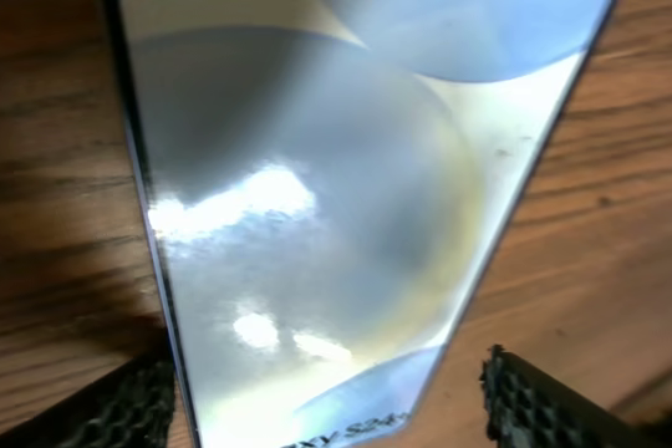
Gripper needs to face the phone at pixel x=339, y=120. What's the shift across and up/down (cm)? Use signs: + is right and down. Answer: 0.2, -5.8
